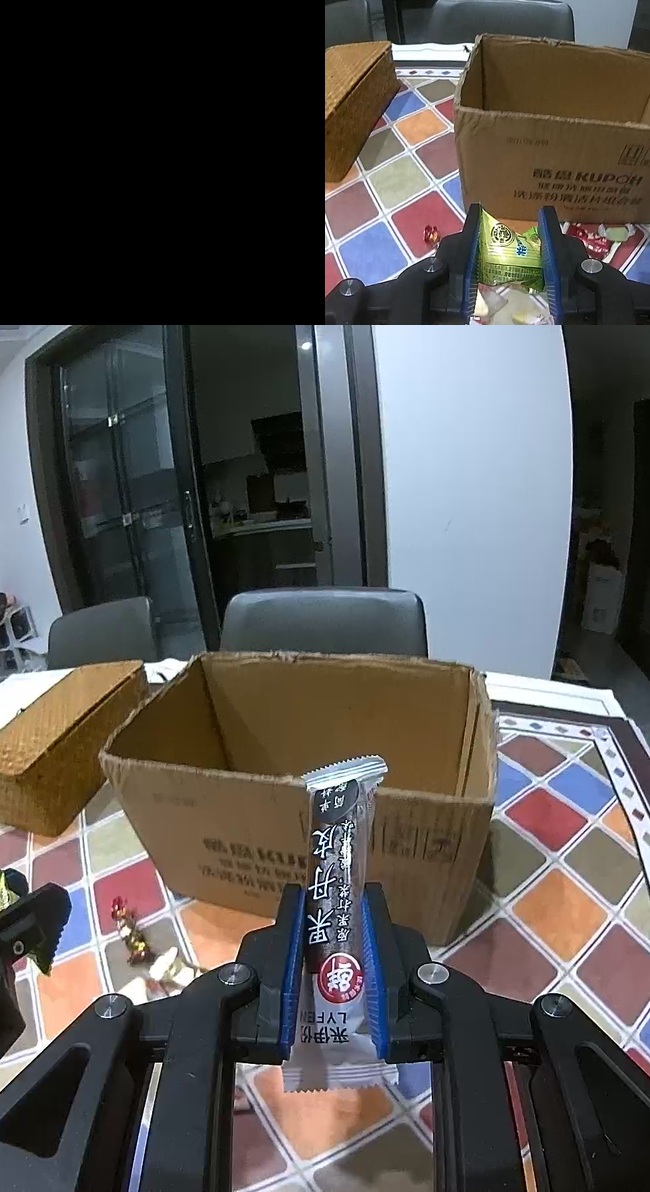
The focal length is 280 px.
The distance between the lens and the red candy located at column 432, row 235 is 27.9 cm.
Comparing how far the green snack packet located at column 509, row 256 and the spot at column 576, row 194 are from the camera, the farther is the spot at column 576, row 194.
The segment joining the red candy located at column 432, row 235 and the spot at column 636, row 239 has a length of 22.7 cm.
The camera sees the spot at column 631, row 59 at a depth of 28.1 cm.
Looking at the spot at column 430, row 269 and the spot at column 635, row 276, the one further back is the spot at column 635, row 276.
